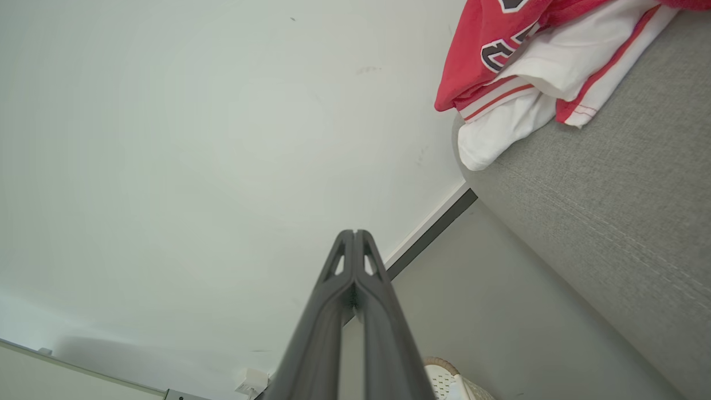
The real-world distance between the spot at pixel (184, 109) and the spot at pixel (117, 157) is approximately 19.5 cm.
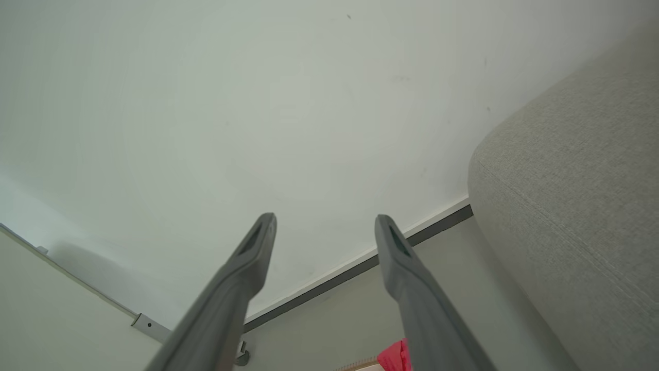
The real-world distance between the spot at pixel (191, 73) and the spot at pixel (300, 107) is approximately 25.3 cm.
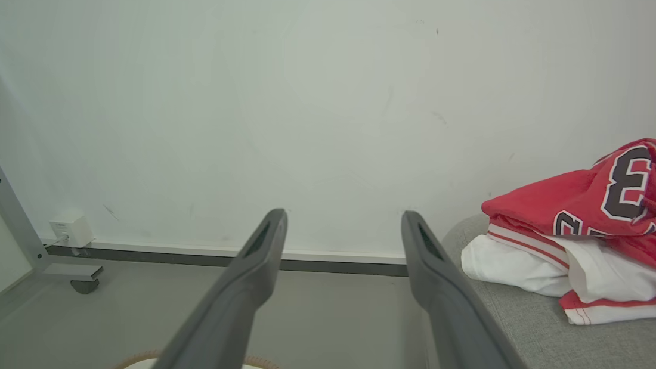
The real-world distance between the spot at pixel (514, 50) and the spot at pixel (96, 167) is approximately 103.8 cm.
